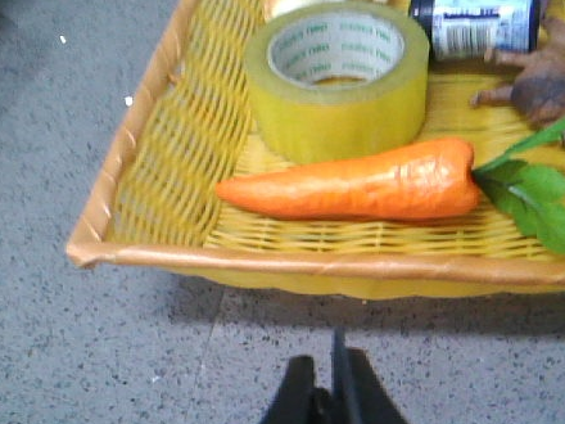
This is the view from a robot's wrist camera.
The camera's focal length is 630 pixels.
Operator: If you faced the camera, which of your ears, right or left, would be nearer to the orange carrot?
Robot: left
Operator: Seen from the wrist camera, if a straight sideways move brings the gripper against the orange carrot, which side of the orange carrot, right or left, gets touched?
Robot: left
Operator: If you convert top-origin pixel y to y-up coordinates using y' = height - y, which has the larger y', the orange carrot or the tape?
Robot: the tape
